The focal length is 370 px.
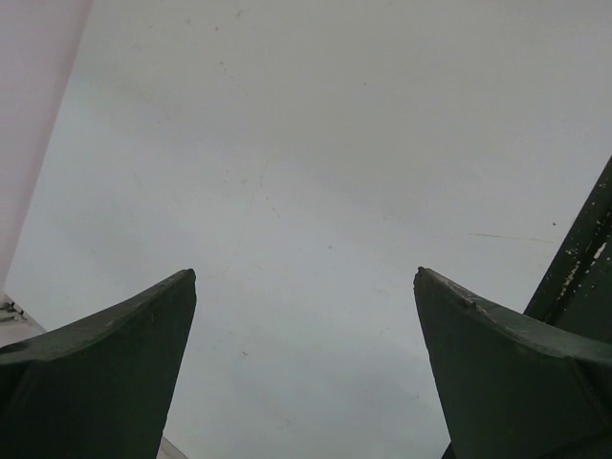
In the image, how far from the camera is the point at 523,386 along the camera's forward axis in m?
0.074

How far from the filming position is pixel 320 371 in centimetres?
41.3

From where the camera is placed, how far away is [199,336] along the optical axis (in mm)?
477

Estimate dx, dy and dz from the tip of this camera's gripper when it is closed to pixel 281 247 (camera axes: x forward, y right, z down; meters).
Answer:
(0.284, -0.030, -0.001)

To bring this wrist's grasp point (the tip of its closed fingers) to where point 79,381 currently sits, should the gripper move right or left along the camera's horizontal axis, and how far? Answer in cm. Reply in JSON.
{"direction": "left", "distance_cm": 4.4}

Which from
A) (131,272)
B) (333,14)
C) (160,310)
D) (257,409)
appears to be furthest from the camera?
(131,272)

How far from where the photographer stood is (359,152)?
40.0 centimetres

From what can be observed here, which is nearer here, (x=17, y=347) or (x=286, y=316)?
(x=17, y=347)

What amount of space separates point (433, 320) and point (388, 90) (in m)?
0.319

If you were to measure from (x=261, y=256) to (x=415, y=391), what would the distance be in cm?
22.1

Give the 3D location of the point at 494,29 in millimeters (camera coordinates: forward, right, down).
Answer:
(351, 176, -193)

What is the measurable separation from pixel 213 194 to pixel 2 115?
0.350m

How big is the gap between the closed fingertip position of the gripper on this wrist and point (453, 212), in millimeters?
260

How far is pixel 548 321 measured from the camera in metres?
0.332

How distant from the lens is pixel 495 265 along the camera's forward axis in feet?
1.145

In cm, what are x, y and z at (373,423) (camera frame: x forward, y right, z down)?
(39.1, 6.7, 20.0)

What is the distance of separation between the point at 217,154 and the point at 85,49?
30.2 cm

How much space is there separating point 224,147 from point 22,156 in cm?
35.9

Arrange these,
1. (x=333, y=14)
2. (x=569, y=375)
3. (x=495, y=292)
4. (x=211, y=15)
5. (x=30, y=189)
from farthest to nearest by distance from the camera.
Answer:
(x=30, y=189)
(x=211, y=15)
(x=333, y=14)
(x=495, y=292)
(x=569, y=375)

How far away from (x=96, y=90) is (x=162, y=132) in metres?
0.150

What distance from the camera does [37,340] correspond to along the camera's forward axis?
3.20 inches

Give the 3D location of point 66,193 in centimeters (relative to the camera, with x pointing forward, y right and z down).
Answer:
(57.7, -37.8, -6.1)

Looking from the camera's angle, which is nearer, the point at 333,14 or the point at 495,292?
the point at 495,292

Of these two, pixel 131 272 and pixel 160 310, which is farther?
pixel 131 272

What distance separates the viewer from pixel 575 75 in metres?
0.327

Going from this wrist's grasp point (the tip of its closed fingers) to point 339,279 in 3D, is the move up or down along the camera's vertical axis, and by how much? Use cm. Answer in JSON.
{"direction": "down", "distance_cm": 3.3}

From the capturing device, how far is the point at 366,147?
39.7 centimetres
